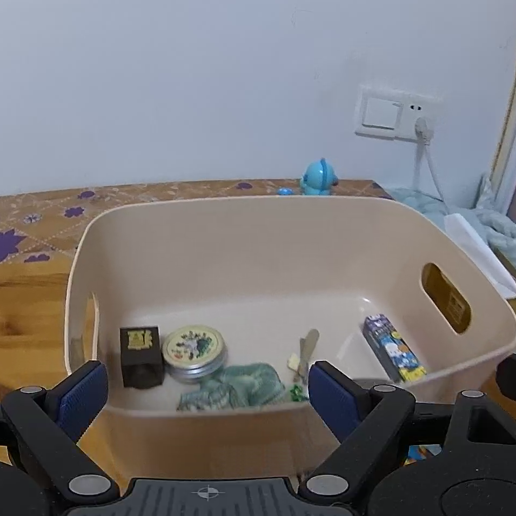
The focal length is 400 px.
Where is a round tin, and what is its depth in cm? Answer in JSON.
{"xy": [193, 350], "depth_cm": 32.4}
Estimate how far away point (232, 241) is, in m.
0.36
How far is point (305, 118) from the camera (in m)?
0.62
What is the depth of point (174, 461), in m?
0.20
